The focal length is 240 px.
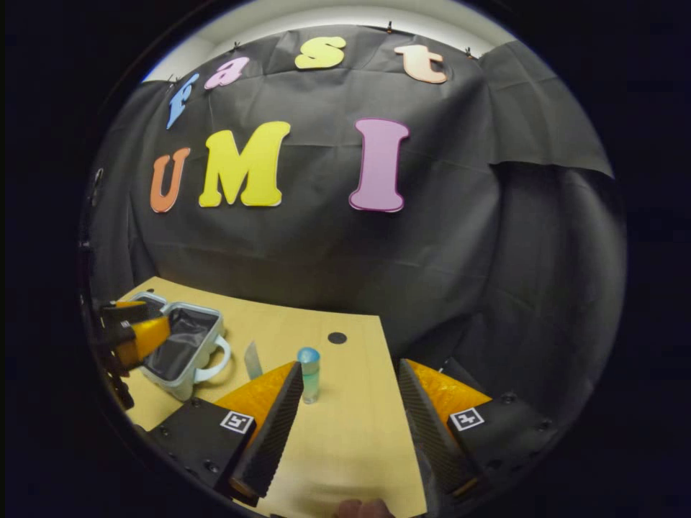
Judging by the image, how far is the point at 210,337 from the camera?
48.0 cm

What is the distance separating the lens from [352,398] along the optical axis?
430mm

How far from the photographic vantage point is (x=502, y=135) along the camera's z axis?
0.660 meters

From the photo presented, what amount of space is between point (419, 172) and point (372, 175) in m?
0.161

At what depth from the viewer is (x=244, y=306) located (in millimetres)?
800

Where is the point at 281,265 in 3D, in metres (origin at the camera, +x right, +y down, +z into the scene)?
(-0.224, 0.021, 0.809)

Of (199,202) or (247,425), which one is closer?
(247,425)

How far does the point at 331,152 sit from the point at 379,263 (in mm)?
448

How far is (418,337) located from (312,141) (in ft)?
2.972

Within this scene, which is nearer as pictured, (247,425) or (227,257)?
(247,425)

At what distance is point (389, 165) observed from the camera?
0.691 metres

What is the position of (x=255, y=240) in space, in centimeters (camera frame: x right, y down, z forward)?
(-31.6, -7.9, 79.1)

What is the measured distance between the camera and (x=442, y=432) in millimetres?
58

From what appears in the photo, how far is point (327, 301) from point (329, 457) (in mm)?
616

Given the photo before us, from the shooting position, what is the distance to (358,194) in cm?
71.9

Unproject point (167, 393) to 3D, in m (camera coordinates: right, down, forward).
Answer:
(-0.407, 0.329, 0.326)

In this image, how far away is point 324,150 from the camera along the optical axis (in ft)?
2.265

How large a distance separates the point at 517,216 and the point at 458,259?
0.989 ft

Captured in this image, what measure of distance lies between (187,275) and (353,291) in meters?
0.727

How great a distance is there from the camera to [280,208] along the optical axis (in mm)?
754

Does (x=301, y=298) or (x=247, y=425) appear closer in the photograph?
(x=247, y=425)
